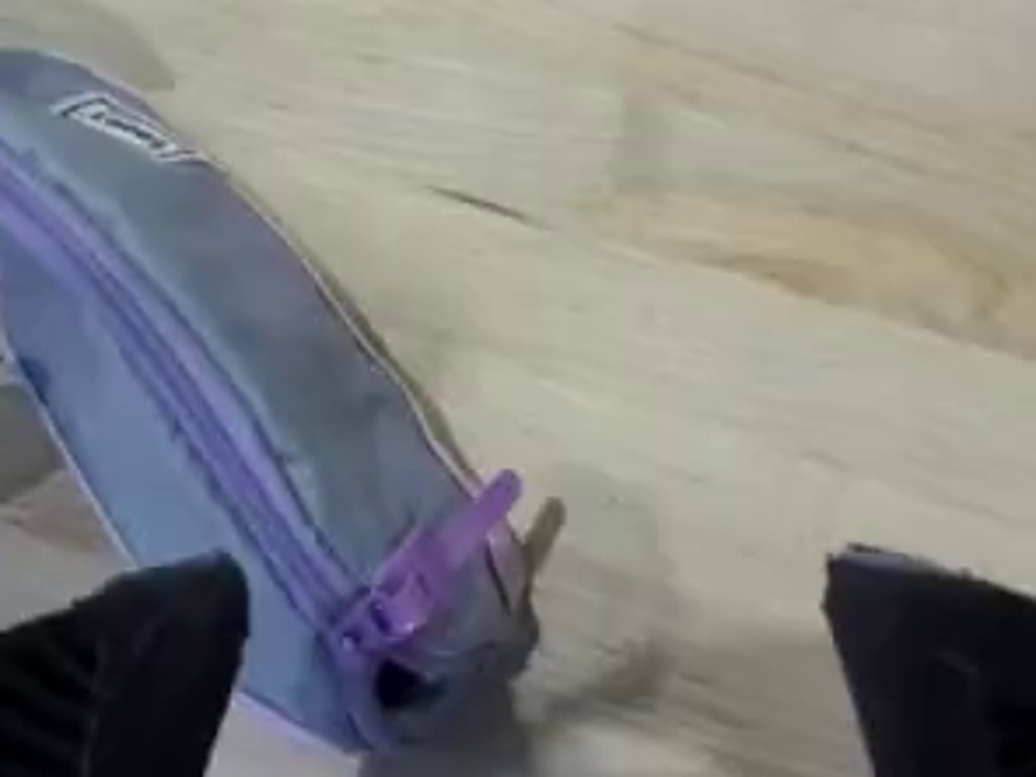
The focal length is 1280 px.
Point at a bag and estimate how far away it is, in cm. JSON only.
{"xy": [257, 453], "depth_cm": 28.5}
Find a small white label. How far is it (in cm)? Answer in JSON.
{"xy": [85, 110], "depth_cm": 32.5}
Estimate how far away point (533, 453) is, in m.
0.371
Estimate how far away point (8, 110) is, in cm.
30.7
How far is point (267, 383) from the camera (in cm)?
29.1
